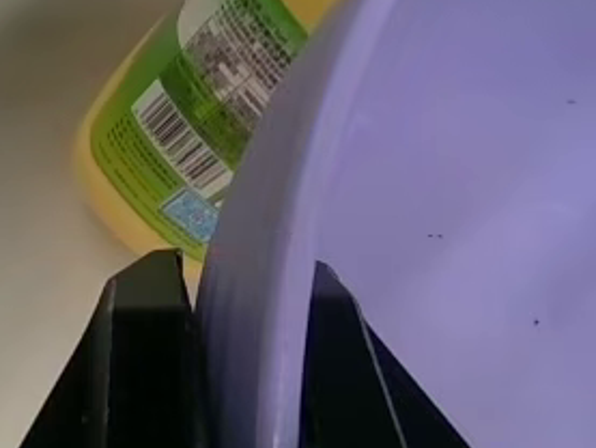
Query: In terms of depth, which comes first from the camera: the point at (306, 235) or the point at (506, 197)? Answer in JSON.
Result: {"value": "point at (306, 235)"}
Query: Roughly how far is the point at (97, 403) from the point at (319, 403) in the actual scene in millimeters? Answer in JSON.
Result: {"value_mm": 17}
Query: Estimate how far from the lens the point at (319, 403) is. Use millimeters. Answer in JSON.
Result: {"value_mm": 67}
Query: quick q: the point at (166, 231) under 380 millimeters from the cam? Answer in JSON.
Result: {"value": true}
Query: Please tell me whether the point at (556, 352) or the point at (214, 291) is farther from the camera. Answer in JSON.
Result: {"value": "point at (556, 352)"}
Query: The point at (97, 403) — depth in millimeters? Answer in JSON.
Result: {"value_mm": 64}
